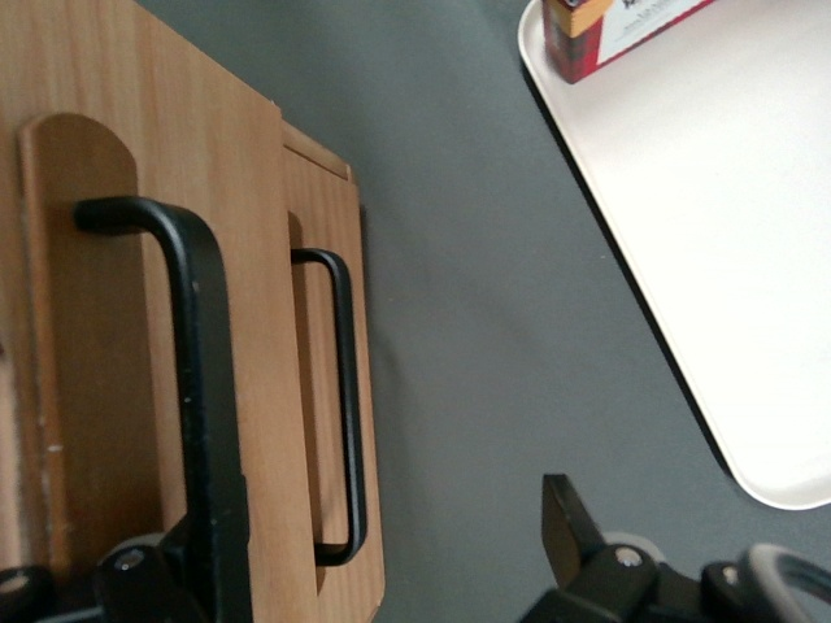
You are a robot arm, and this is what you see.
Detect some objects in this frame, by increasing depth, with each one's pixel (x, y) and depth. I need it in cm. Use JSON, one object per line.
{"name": "wooden cabinet", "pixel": [199, 139], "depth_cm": 19.4}
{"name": "red box", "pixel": [582, 36], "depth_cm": 28.4}
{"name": "white tray", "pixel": [704, 149], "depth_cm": 32.8}

